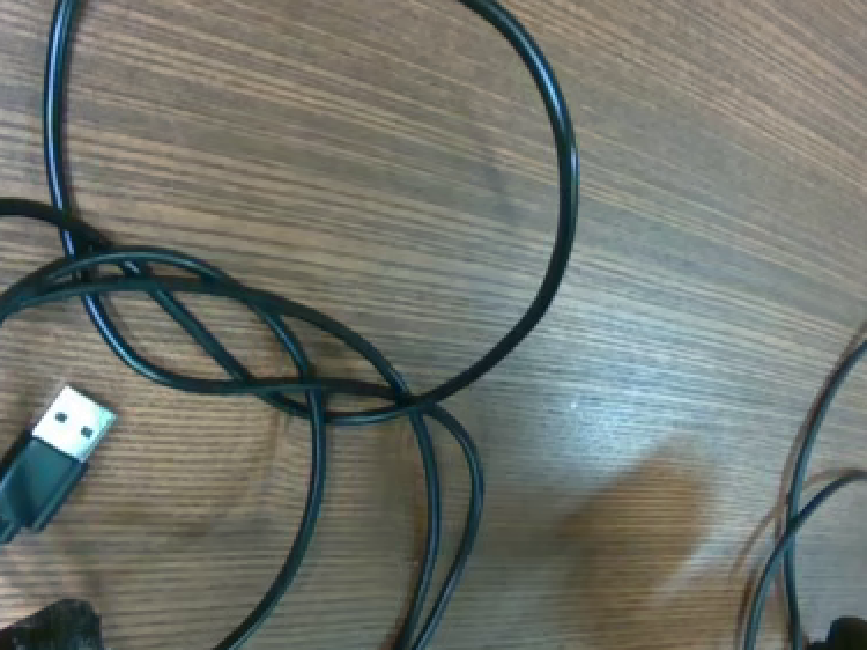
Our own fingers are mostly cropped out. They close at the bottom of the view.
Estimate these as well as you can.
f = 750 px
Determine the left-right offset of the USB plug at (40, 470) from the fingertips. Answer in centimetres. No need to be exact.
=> Left: 9 centimetres
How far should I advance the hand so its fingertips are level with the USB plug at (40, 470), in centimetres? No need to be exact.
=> 6 centimetres
